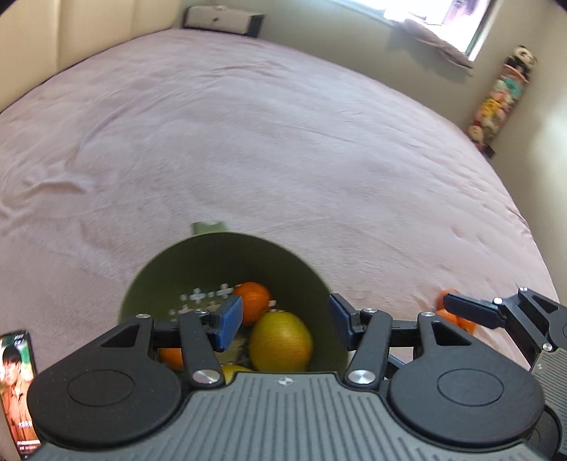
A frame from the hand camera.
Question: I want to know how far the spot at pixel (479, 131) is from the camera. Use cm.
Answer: 174.7 centimeters, roughly.

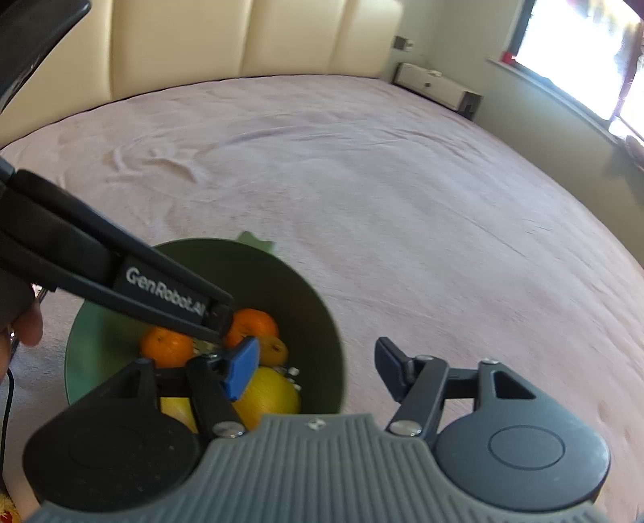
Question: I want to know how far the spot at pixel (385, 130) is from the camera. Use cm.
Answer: 75.3 centimeters, roughly.

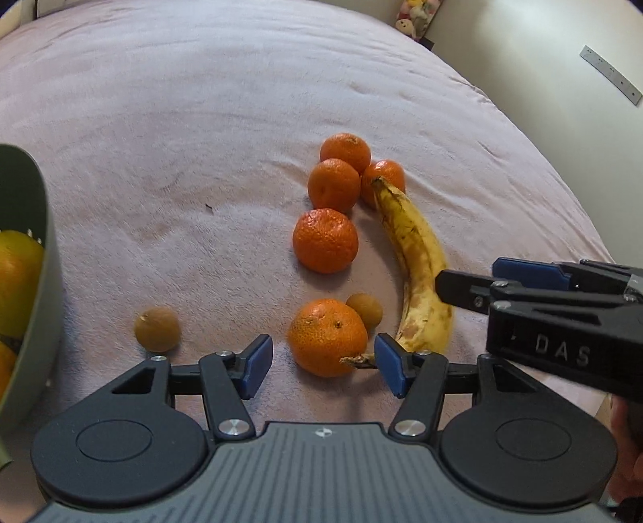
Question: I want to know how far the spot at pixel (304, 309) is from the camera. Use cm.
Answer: 17.3 centimeters, roughly.

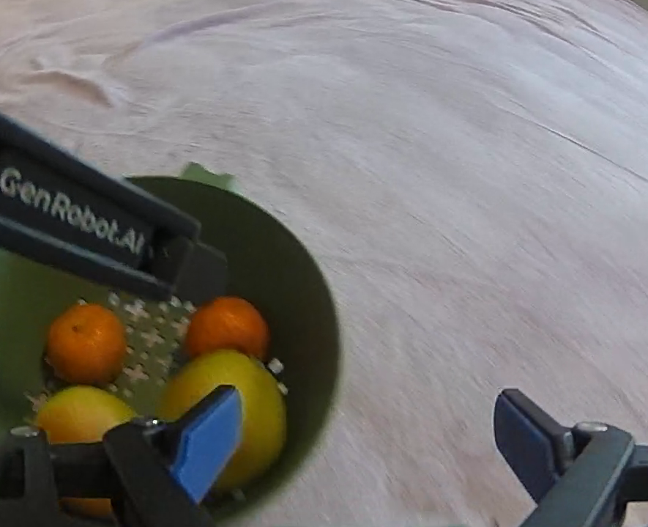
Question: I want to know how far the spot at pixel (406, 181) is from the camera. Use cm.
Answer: 46.9 centimeters, roughly.

